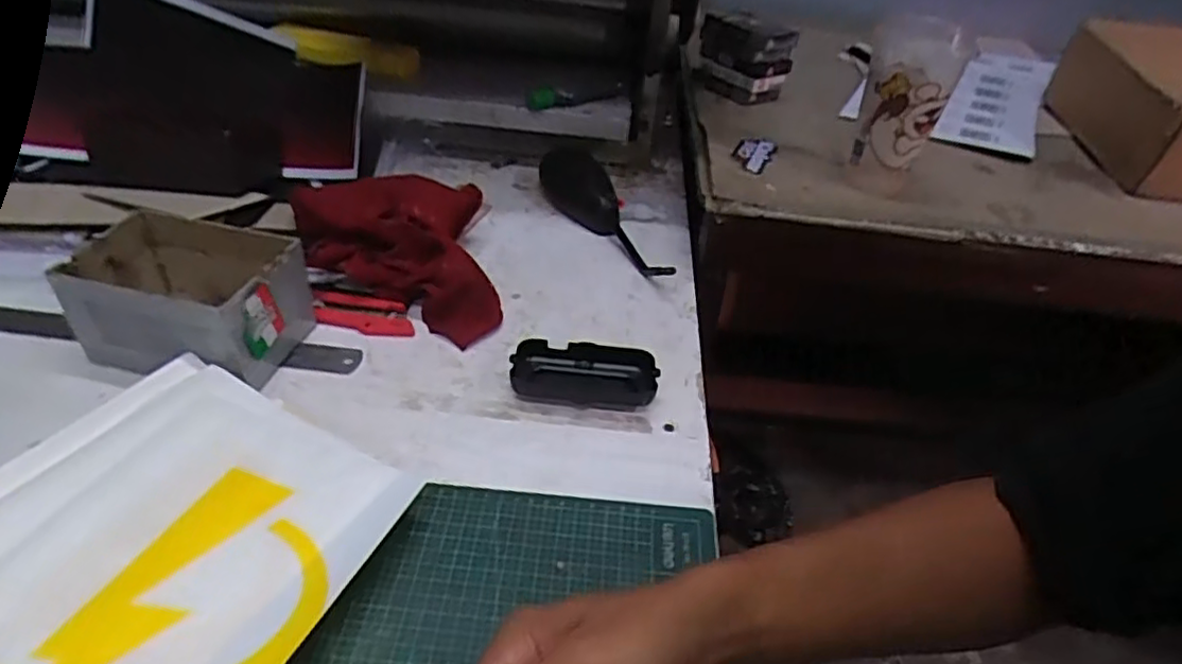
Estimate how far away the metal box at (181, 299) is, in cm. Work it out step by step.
Edges: (46, 271), (315, 326)
Real span: about 21.6 cm
Span in pixels = sqrt((315 - 46)^2 + (326 - 271)^2) = 275 px
Focal length: about 690 px
Distance = focal length * real span / span in pixels = 690 * 21.6 / 275 = 54.2 cm
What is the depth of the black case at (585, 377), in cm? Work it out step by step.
Edges: (510, 367), (658, 378)
Real span: about 11.6 cm
Span in pixels = sqrt((658 - 510)^2 + (378 - 367)^2) = 148 px
Distance = focal length * real span / span in pixels = 690 * 11.6 / 148 = 54.1 cm
